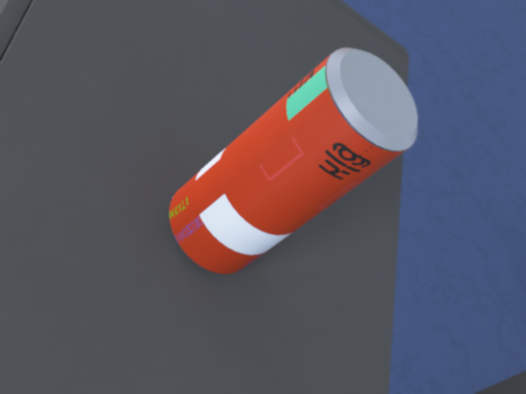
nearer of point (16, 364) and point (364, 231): point (16, 364)
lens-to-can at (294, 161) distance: 403 millimetres
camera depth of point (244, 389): 449 millimetres
